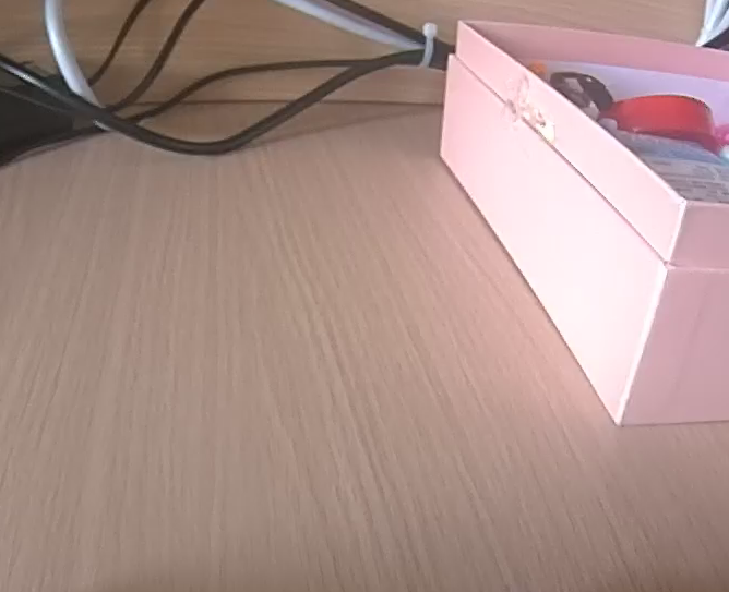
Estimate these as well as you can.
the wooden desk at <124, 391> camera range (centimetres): 21
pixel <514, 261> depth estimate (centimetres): 29
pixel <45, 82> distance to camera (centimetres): 32
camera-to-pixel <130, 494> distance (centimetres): 17
